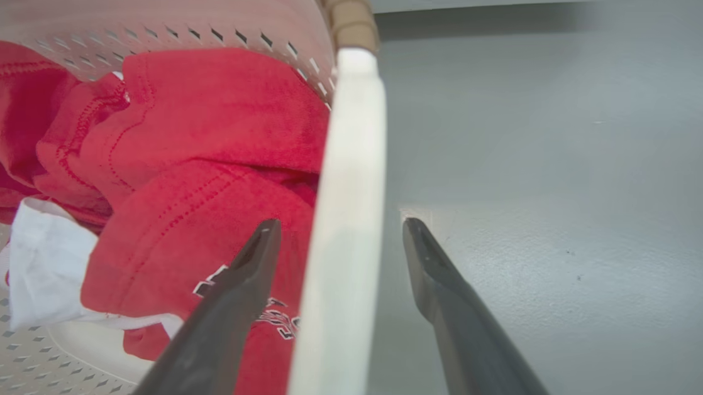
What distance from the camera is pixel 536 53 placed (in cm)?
19.9

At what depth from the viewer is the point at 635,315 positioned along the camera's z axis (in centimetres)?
15.9

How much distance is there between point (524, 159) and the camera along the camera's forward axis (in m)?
0.19

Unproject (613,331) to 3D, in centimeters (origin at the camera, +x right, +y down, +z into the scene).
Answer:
(14.4, 7.3, 16.0)

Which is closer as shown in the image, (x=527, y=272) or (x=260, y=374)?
(x=260, y=374)

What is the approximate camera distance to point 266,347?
0.13 metres

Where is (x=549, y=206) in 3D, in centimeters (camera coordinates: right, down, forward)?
(11.7, 0.5, 18.2)

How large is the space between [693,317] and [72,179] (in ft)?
1.04

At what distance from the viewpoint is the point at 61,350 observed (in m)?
0.20

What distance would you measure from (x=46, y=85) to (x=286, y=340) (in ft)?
0.54

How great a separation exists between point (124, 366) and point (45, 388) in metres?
0.04

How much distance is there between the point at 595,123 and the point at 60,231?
0.943 ft

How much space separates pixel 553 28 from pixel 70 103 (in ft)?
0.89

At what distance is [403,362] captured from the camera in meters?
0.17

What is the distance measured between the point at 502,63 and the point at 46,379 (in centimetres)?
35.8

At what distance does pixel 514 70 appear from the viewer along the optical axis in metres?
0.20

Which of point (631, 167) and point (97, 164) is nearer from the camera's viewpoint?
point (97, 164)

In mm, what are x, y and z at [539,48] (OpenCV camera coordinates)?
(118, -94, 199)

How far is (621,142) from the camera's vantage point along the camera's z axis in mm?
178

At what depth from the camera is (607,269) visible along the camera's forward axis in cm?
16.7

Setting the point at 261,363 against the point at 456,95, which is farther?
the point at 456,95
